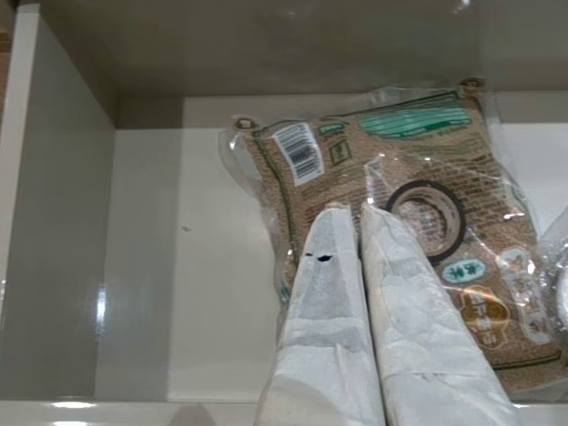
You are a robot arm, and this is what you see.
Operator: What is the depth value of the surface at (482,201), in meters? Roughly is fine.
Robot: 0.46 m
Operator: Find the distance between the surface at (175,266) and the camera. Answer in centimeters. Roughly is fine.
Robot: 51 cm
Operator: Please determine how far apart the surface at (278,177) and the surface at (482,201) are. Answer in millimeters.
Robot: 167 mm
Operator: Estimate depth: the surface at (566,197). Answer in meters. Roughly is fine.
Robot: 0.50 m
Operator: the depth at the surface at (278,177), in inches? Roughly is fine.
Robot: 20 in
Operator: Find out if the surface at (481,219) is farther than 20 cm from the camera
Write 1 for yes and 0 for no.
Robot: 1
